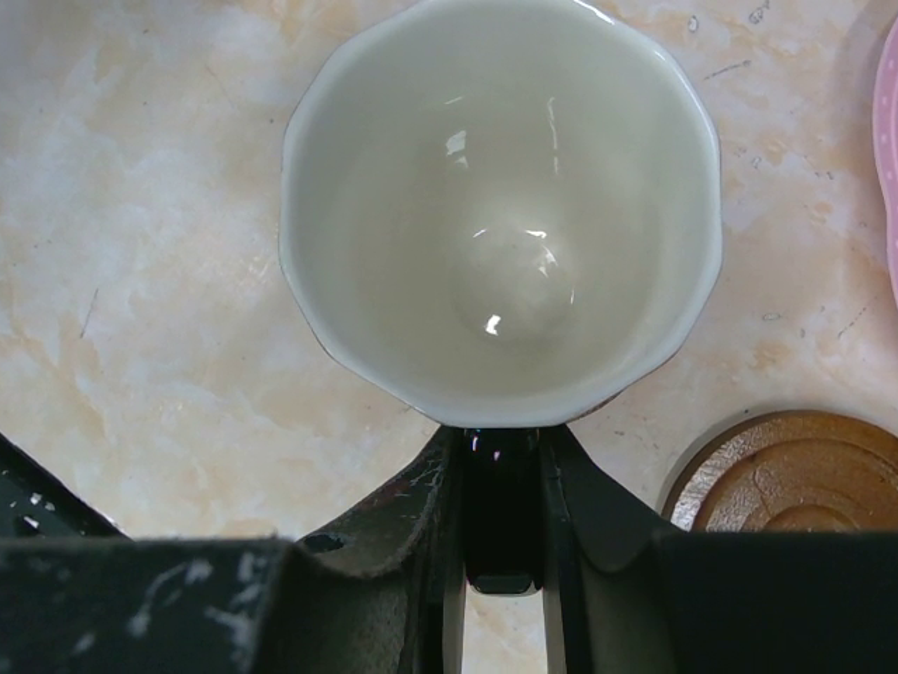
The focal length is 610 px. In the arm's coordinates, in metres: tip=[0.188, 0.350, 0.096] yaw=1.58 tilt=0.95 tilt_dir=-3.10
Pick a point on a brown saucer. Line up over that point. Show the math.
Brown saucer: at (804, 471)
Where the gripper would land: (510, 424)
Error right in the image ≈ 0.102 m
Error up in the image ≈ -0.021 m
Image right, in the arm's axes = (cos(yaw), sin(yaw)) = (cos(1.58), sin(1.58)) = (-0.009, 1.000)
Image up, in the arm's axes = (-sin(yaw), cos(yaw)) = (-1.000, -0.009)
Move = error right × image right + error up × image up = 0.102 × (-0.009, 1.000) + (-0.021) × (-1.000, -0.009) = (0.020, 0.102) m
Target = tip + move = (0.188, 0.350) + (0.020, 0.102) = (0.208, 0.452) m
Distance to move = √(0.020² + 0.102²) = 0.104 m
Already lined up (within 0.02 m)? 0.104 ≥ 0.02, so no
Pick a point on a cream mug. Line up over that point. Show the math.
Cream mug: at (498, 239)
Where the gripper would land: (510, 424)
Error right in the image ≈ -0.003 m
Error up in the image ≈ 0.044 m
Image right, in the arm's axes = (cos(yaw), sin(yaw)) = (cos(1.58), sin(1.58)) = (-0.009, 1.000)
Image up, in the arm's axes = (-sin(yaw), cos(yaw)) = (-1.000, -0.009)
Move = error right × image right + error up × image up = -0.003 × (-0.009, 1.000) + 0.044 × (-1.000, -0.009) = (-0.044, -0.003) m
Target = tip + move = (0.188, 0.350) + (-0.044, -0.003) = (0.144, 0.347) m
Distance to move = √((-0.044)² + (-0.003)²) = 0.044 m
Already lined up (within 0.02 m)? 0.044 ≥ 0.02, so no
